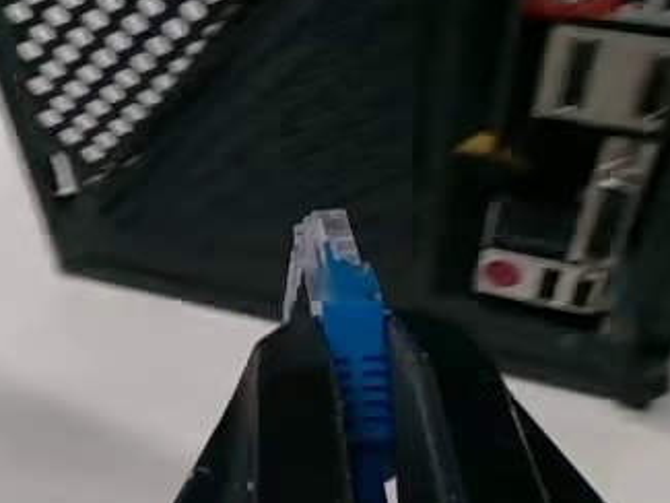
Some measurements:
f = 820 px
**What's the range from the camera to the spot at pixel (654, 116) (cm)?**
The camera is 17.4 cm from the spot at pixel (654, 116).

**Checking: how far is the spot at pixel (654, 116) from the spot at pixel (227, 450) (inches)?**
Somewhere around 5.4 in.

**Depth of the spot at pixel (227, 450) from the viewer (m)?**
About 0.070 m.

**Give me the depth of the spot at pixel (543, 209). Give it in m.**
Roughly 0.200 m.

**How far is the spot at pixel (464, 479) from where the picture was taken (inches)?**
2.6 in from the camera.

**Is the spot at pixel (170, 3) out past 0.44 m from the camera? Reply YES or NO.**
NO.

